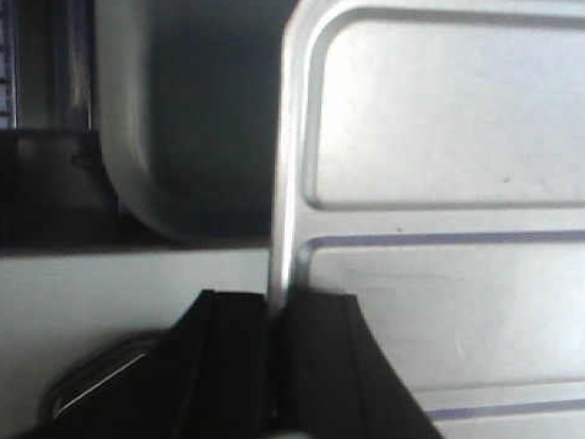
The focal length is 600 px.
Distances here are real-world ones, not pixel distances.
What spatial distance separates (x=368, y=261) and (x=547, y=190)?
0.147ft

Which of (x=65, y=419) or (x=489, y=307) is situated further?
(x=489, y=307)

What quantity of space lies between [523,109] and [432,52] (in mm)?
25

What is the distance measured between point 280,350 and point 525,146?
74 millimetres

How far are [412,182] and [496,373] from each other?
5.3cm

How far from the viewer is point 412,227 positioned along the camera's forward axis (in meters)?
0.133

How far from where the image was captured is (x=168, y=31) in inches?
8.08

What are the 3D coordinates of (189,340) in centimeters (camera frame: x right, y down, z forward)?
(-1.6, 1.9, 9.3)

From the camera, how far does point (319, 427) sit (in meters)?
0.076

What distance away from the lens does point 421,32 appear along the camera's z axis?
125 millimetres

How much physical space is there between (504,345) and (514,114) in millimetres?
54

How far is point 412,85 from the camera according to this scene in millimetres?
126

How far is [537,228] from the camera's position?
0.466 feet

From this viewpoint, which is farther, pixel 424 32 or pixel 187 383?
pixel 424 32

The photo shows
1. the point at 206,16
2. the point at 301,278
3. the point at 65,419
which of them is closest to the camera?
the point at 65,419

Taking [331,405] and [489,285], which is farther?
[489,285]

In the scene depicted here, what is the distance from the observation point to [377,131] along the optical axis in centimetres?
12.7

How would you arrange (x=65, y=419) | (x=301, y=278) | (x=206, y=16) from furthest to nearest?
1. (x=206, y=16)
2. (x=301, y=278)
3. (x=65, y=419)

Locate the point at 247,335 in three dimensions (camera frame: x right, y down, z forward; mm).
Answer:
(-7, 19, 97)

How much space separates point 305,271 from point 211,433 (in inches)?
2.14

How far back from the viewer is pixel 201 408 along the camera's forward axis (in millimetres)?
78

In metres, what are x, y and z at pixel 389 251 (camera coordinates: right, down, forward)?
(0.021, 0.007, 0.133)

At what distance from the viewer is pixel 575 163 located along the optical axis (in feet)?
0.459
